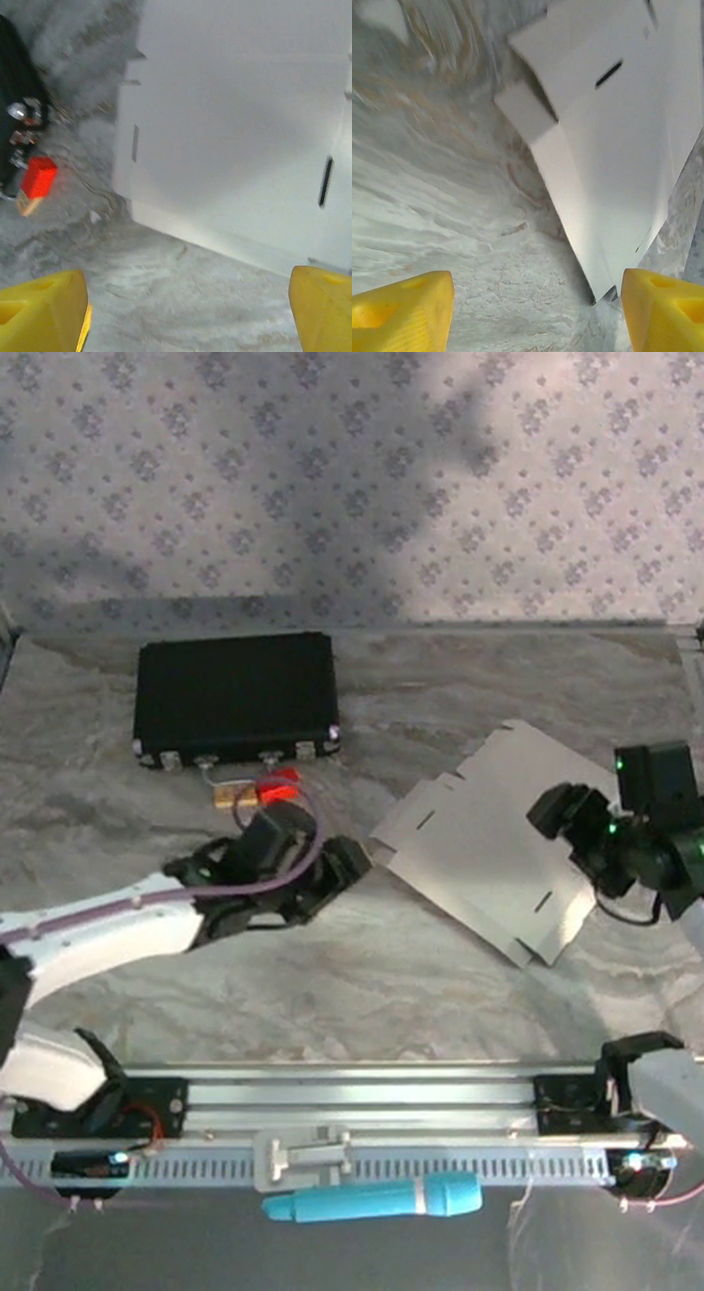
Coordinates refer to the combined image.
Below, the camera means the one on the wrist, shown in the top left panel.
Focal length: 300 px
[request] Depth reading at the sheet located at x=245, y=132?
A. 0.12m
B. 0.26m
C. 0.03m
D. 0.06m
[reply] B
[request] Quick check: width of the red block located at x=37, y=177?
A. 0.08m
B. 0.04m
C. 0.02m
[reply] B
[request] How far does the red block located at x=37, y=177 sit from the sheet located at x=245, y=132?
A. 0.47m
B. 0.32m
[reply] B
